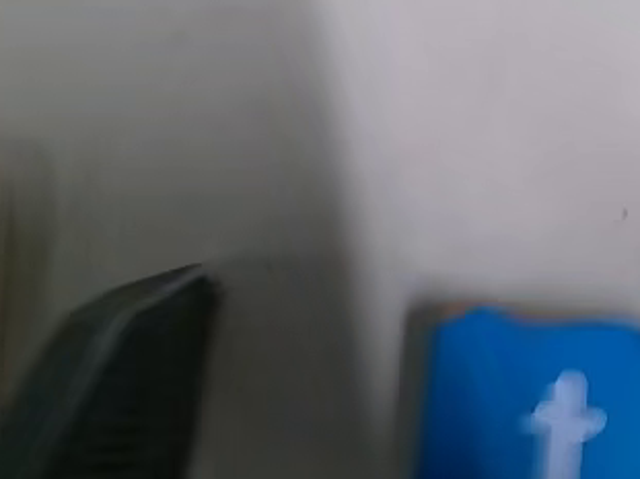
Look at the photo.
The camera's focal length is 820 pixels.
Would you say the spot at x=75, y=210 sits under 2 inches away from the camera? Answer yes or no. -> No.
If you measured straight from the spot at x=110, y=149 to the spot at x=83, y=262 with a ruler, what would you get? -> Approximately 0.6 inches.
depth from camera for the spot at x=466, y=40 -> Approximately 4.4 inches.
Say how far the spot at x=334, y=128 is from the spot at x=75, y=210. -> Approximately 1.4 inches.
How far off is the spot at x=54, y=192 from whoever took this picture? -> Approximately 4.3 inches.
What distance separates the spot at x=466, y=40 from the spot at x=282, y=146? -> Approximately 1.2 inches.
